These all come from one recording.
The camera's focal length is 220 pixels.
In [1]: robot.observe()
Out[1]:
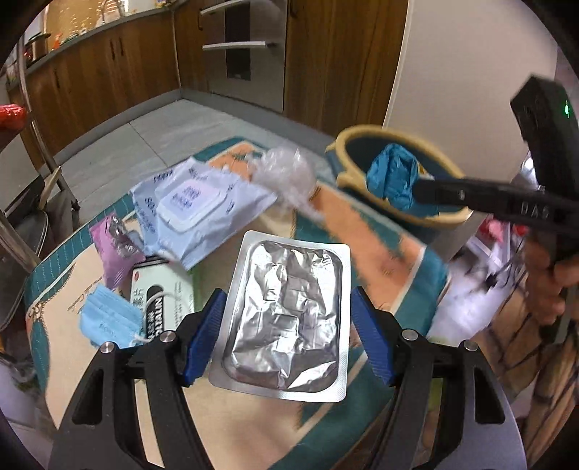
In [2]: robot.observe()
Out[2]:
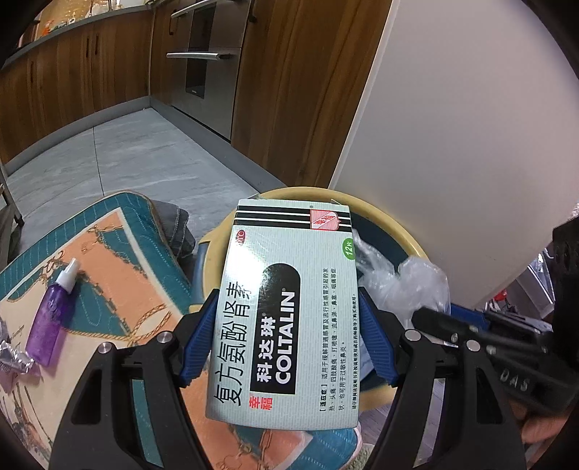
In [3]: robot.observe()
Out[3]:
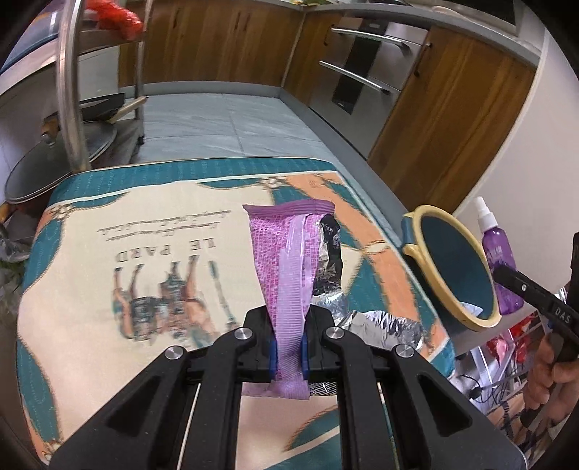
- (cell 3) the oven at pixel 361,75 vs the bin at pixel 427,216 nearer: bin
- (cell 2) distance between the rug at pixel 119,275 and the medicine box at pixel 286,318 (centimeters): 19
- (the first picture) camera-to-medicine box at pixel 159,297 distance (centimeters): 18
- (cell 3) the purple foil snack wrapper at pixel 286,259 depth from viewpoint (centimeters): 9
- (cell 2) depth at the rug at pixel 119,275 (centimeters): 18
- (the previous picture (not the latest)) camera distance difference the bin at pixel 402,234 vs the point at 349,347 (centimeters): 17
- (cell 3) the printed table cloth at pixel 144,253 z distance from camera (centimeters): 20
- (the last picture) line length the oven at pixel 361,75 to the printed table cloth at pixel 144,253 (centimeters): 99
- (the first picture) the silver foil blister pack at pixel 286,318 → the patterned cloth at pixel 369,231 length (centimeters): 18
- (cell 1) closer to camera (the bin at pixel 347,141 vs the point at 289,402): point at 289,402
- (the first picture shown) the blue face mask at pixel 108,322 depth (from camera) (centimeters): 14
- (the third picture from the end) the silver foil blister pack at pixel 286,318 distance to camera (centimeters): 11
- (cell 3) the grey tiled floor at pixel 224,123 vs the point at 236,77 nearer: grey tiled floor at pixel 224,123
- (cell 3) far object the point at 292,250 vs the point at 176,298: point at 176,298
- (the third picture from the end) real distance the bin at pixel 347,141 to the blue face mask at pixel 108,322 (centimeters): 42
